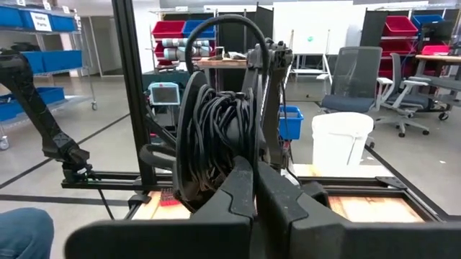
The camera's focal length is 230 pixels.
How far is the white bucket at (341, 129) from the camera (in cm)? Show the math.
Physical span ≈ 37.9 cm
Edges: (313, 141), (366, 140)
Apparent span = √((366 − 313)² + (141 − 140)²) = 53 px
Distance from the camera = focal length × physical span ÷ apparent span = 230 × 37.9 ÷ 53 = 164.5 cm
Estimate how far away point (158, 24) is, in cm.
362.4
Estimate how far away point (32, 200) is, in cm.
188.9
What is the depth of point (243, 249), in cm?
3.6
